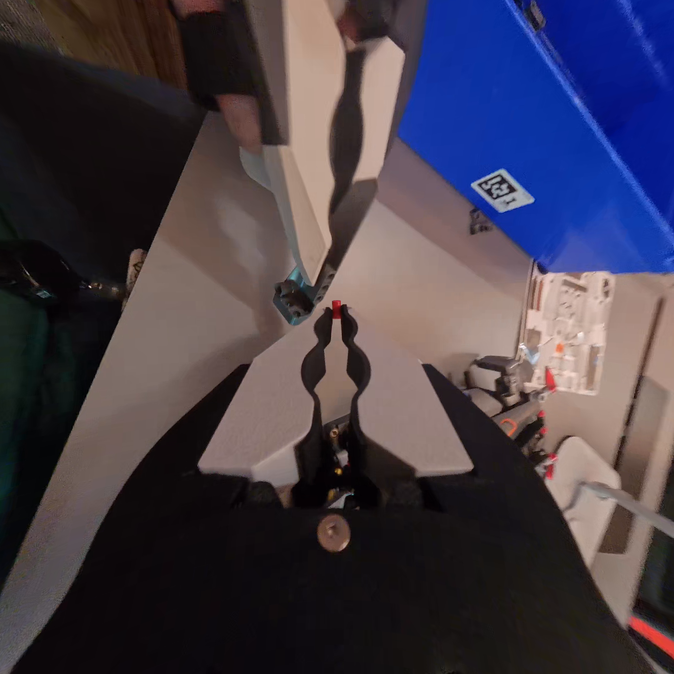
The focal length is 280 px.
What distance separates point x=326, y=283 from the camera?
Looks like 15.1 cm.

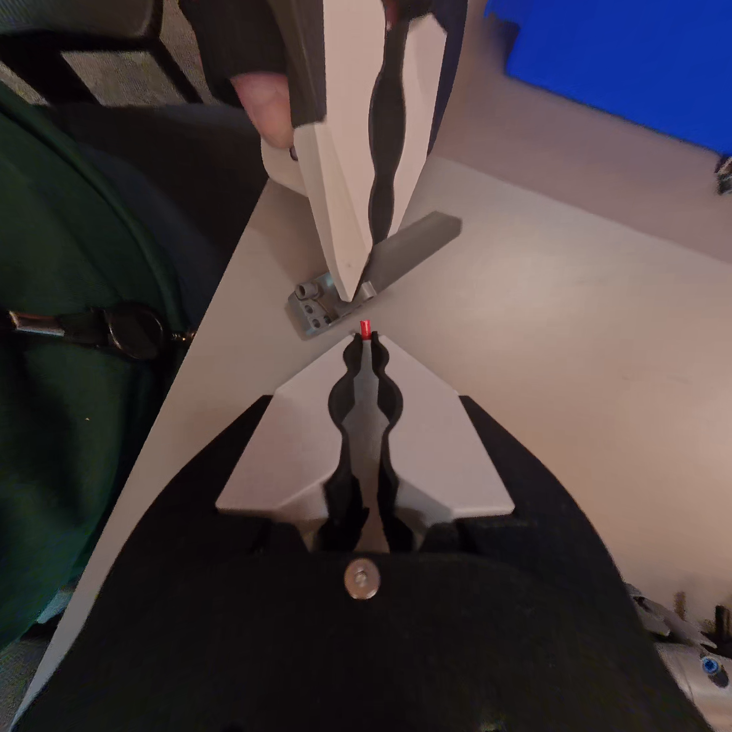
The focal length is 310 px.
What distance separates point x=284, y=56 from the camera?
Looks like 9.3 cm.

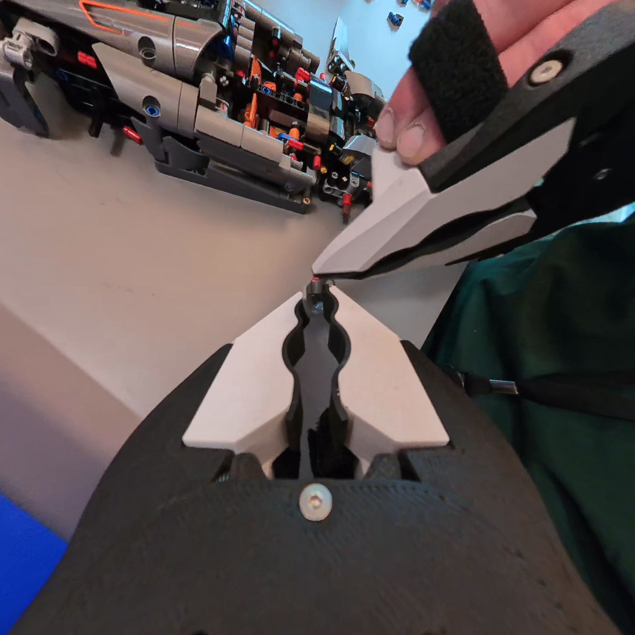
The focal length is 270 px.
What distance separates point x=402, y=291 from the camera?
Looks like 22.8 cm.

